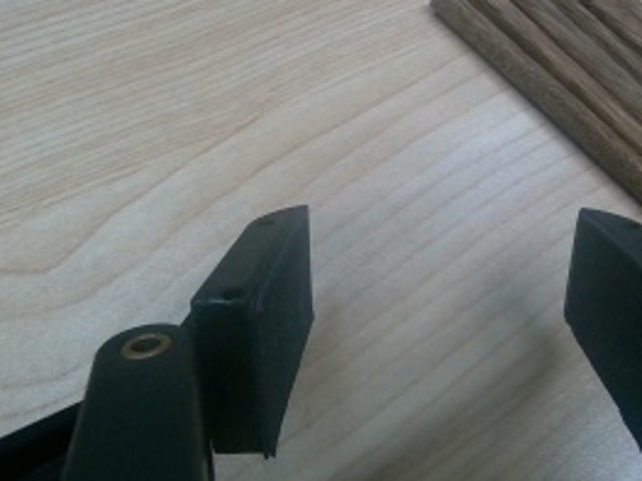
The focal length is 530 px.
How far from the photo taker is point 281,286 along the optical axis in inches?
3.21

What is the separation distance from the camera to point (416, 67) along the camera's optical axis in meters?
0.141

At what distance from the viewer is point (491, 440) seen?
0.100m

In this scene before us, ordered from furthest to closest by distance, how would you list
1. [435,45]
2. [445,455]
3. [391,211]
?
[435,45] > [391,211] > [445,455]

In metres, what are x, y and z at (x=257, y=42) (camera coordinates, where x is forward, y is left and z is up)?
(0.149, 0.017, 0.055)

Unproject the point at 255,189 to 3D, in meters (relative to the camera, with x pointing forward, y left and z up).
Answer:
(0.129, 0.015, 0.012)

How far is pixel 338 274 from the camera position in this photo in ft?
0.388

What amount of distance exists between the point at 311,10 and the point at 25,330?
4.26 inches

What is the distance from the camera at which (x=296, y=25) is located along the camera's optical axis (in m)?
0.151

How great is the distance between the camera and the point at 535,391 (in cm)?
10.3

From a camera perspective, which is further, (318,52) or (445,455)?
(318,52)

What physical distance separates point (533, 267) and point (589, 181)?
0.091 feet

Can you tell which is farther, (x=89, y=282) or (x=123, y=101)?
(x=123, y=101)

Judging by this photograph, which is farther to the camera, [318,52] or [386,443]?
[318,52]

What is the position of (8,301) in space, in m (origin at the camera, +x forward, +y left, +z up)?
(0.124, 0.067, -0.013)

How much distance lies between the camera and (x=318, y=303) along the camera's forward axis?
0.116 m

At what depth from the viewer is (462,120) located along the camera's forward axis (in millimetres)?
132

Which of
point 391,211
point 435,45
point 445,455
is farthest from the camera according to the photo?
point 435,45

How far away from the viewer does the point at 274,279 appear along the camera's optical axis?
0.256 feet

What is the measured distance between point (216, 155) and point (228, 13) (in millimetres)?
48

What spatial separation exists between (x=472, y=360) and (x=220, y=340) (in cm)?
5.8

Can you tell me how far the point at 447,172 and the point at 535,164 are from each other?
2.2 centimetres

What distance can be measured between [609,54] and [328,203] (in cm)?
8.5
